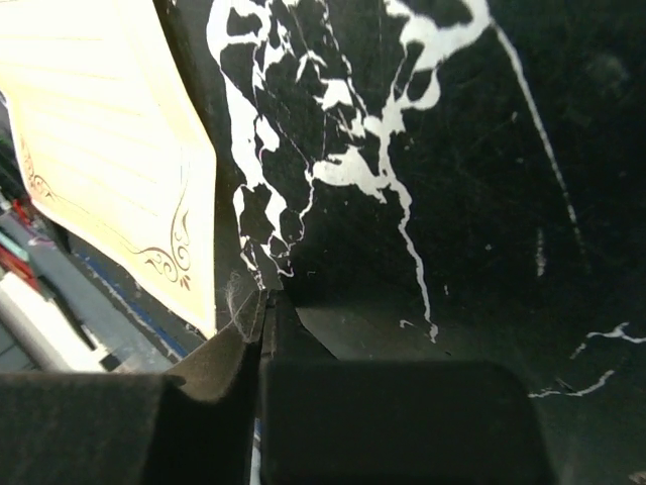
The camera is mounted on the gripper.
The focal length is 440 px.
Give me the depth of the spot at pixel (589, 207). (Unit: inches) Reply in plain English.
Seen from the camera, the spot at pixel (589, 207) lies at a depth of 2.6 in.
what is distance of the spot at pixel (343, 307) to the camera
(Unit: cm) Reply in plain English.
The spot at pixel (343, 307) sits 12.9 cm from the camera.
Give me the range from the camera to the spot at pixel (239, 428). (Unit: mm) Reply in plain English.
The camera is separated from the spot at pixel (239, 428) by 86 mm.
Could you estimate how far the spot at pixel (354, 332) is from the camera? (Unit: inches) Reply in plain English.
The range from the camera to the spot at pixel (354, 332) is 5.3 in.
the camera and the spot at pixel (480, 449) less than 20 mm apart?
No
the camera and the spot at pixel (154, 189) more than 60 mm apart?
Yes
